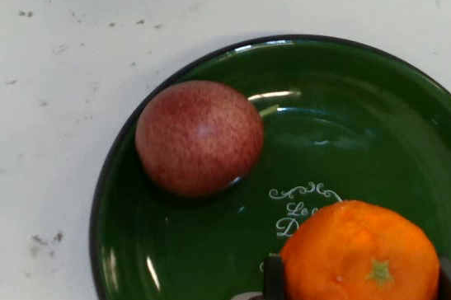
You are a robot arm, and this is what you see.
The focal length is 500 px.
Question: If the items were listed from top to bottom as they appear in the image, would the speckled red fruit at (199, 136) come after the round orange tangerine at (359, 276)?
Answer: No.

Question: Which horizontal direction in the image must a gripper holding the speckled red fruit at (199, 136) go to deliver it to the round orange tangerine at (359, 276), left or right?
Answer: Right.

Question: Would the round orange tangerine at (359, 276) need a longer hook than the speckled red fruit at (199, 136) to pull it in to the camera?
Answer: No.

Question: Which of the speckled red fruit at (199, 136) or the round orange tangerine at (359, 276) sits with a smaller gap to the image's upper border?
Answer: The speckled red fruit.

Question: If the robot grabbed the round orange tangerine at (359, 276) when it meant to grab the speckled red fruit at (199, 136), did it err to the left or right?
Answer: Right.

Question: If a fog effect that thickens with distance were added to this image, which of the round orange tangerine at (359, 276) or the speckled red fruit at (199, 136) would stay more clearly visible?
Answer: The round orange tangerine.

